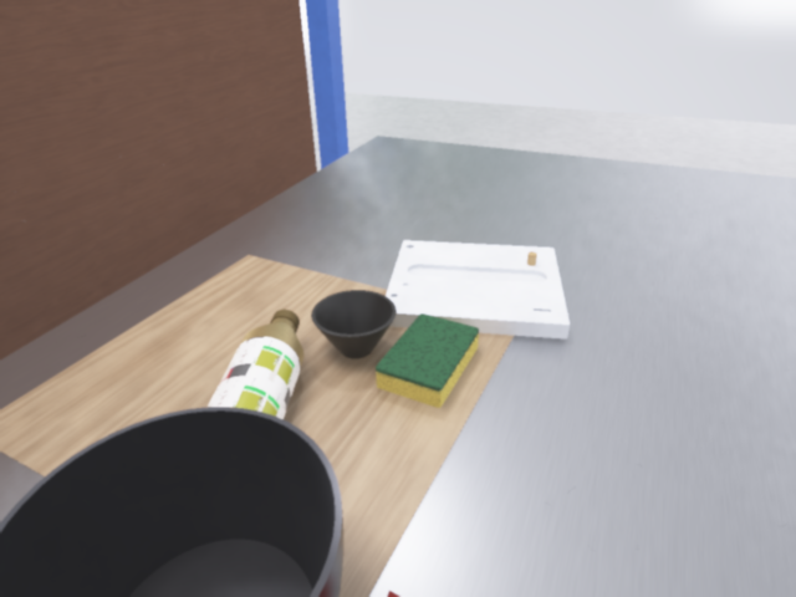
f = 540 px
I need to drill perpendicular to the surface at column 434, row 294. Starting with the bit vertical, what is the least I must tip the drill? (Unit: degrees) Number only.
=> 0
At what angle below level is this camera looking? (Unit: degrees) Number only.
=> 32
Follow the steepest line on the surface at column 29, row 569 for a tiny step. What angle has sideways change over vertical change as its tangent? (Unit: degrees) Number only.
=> 6
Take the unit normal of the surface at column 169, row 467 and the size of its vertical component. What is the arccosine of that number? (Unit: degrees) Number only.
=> 83
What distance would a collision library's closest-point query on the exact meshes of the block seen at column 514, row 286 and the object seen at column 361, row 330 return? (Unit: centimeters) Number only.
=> 1.9
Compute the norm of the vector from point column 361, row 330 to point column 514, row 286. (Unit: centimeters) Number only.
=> 20.1
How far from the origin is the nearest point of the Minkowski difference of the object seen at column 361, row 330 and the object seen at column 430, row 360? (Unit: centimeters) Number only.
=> 1.5
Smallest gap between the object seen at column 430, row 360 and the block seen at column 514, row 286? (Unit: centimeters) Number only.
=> 0.8
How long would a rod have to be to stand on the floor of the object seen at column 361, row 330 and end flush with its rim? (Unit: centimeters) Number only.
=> 4.7
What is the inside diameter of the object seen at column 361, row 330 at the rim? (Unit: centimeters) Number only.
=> 8.3
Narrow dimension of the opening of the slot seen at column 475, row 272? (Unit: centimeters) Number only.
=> 3.3
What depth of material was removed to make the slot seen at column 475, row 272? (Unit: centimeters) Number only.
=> 0.7
